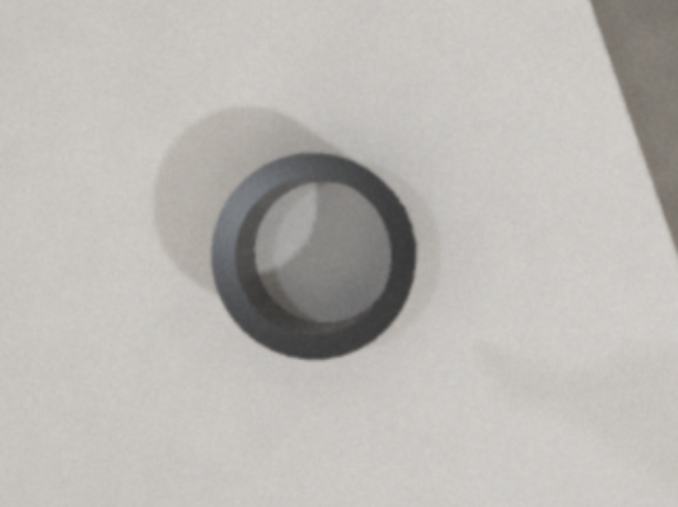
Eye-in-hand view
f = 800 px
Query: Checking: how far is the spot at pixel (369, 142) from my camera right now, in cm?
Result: Approximately 43 centimeters.
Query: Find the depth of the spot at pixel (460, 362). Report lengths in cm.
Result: Approximately 43 centimeters.
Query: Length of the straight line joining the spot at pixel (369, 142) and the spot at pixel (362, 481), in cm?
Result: Approximately 18 centimeters.
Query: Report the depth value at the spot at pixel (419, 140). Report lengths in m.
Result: Approximately 0.43 meters.
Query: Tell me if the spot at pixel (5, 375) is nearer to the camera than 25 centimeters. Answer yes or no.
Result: No.
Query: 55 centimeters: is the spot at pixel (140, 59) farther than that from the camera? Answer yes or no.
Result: No.
